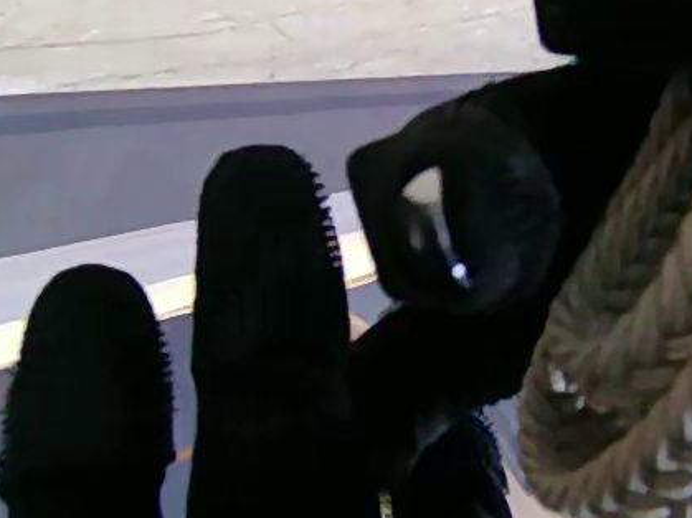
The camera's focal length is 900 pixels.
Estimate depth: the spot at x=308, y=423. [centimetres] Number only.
9

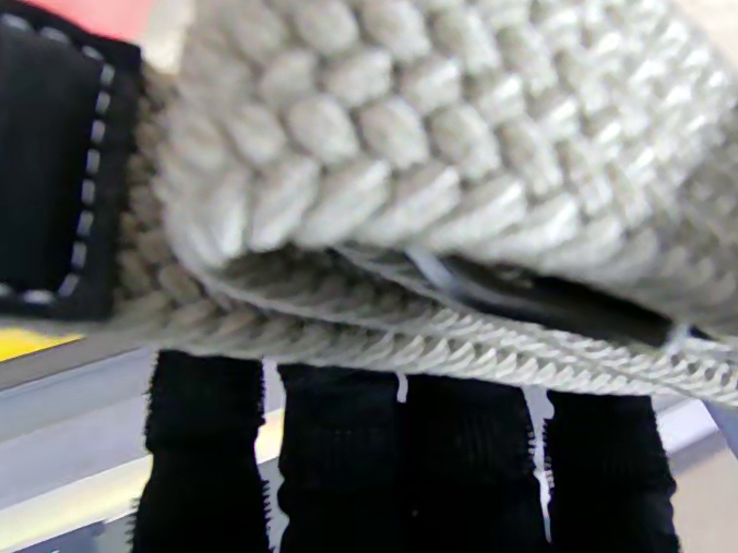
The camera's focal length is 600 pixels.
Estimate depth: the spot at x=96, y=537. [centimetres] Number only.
34

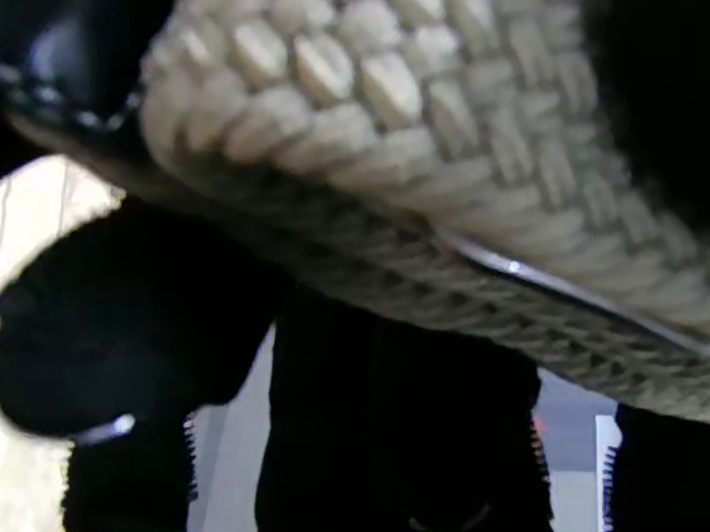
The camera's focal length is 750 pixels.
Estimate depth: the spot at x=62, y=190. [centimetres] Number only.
33

